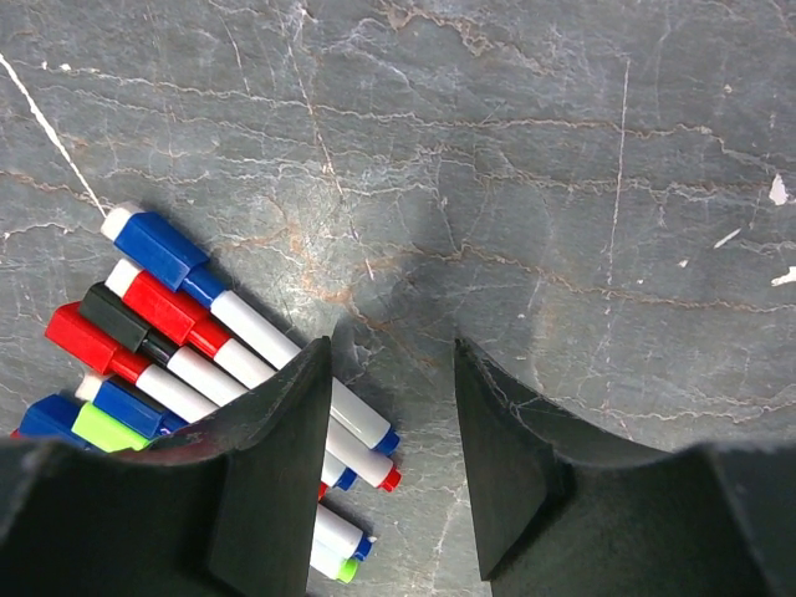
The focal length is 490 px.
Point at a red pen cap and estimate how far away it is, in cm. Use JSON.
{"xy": [72, 332], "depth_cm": 15.4}
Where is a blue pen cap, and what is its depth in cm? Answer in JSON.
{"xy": [388, 444], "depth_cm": 15.9}
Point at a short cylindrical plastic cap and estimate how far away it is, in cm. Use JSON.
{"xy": [346, 572], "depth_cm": 16.5}
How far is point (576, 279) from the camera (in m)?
0.144
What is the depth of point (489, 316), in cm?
14.9
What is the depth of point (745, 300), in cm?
13.9
